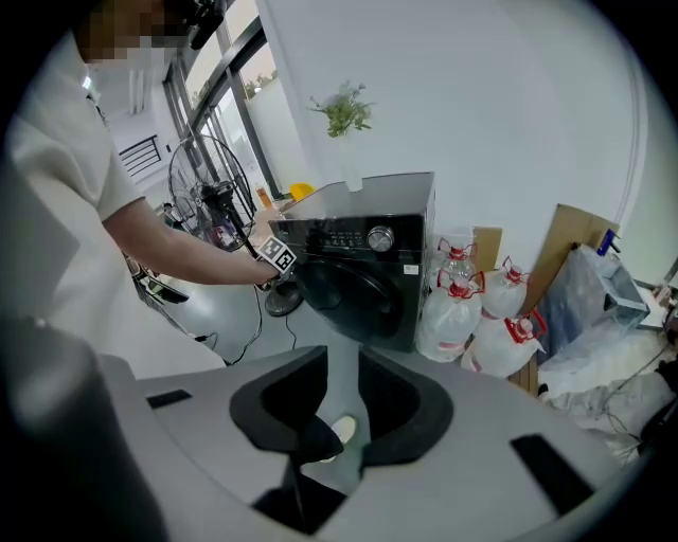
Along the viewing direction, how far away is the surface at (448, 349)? Along the camera's viewing axis, the surface at (448, 349) is 0.635 metres out.
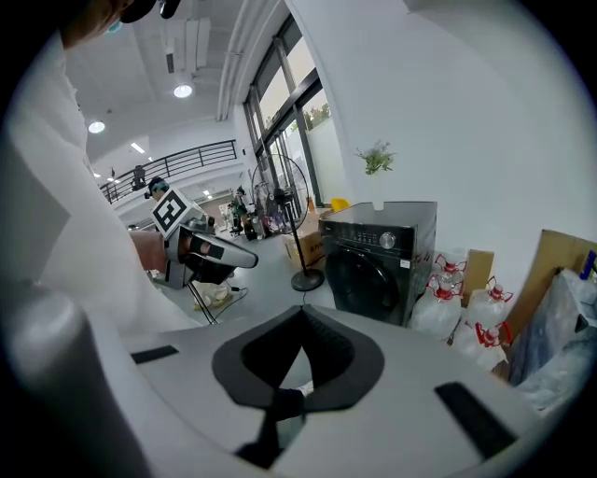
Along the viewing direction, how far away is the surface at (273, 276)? Along the camera's viewing axis, the surface at (273, 276) is 1.963 metres out.
